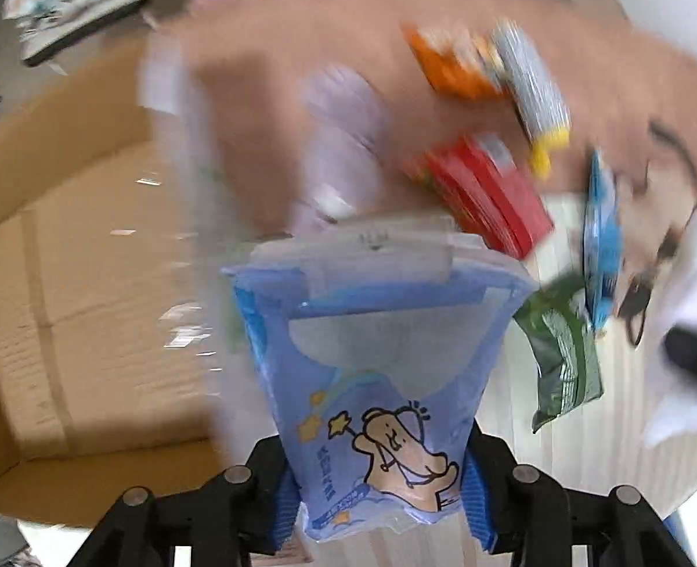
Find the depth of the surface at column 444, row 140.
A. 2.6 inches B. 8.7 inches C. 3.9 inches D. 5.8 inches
B
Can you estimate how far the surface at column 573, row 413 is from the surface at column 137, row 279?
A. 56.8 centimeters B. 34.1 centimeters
B
